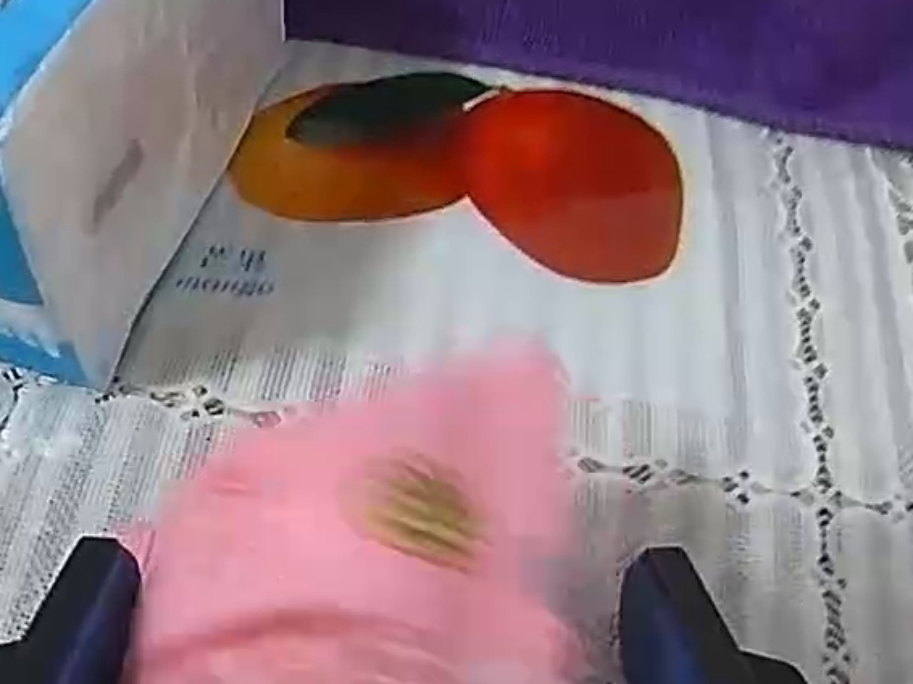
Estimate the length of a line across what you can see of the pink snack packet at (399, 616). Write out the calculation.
Physical size ≈ 4.6 cm
Endpoints: (134, 628), (560, 610)
Apparent size = √((560 − 134)² + (628 − 610)²) = 426 px
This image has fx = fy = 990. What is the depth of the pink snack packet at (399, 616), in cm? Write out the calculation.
Depth = focal length × physical size / apparent size = 990 × 4.6 / 426 = 10.7 cm
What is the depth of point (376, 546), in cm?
10.5
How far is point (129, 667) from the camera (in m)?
0.10
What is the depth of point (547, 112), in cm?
19.2
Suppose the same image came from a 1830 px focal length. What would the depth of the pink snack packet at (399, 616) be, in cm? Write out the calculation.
Depth = focal length × physical size / apparent size = 1830 × 4.6 / 426 = 19.8 cm
